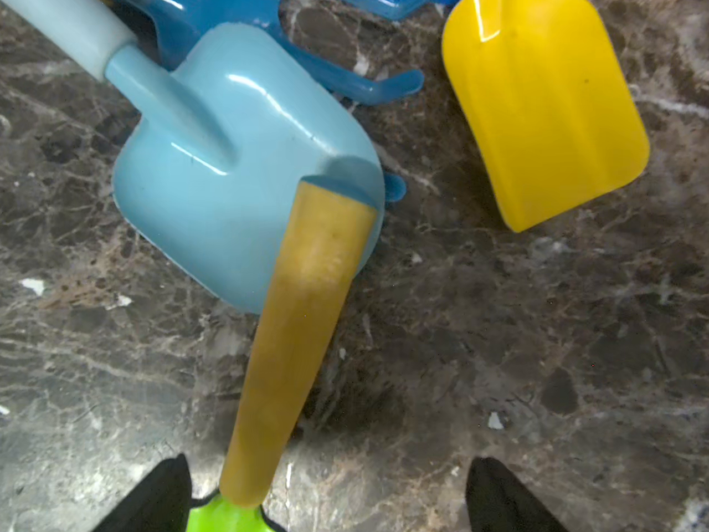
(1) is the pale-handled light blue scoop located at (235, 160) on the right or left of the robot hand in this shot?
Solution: left
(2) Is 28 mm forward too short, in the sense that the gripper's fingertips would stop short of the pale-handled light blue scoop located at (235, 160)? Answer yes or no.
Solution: yes
